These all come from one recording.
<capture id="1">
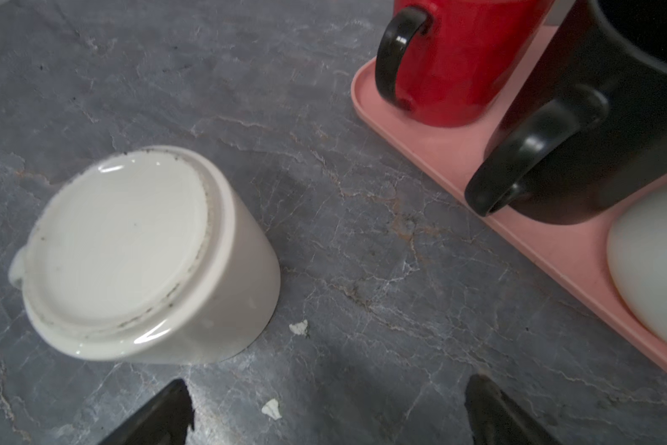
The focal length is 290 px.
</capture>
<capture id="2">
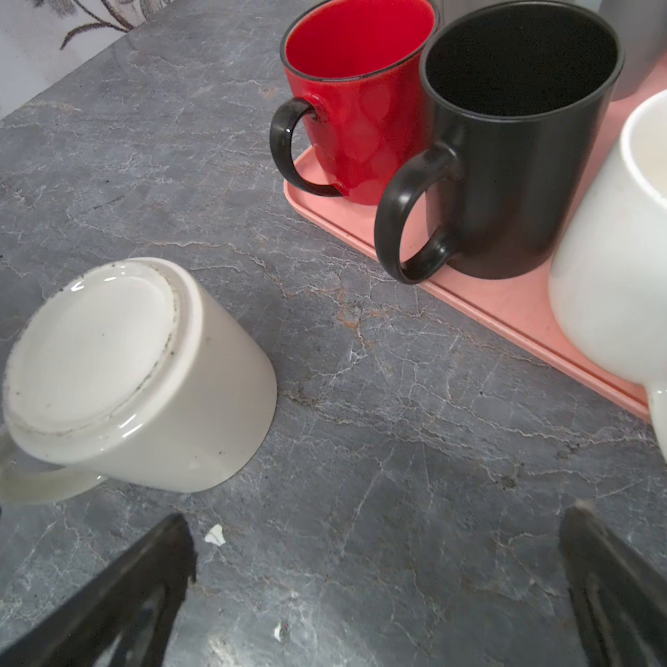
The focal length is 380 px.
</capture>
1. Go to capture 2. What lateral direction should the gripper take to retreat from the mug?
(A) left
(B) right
A
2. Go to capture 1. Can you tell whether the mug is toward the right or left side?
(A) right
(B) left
A
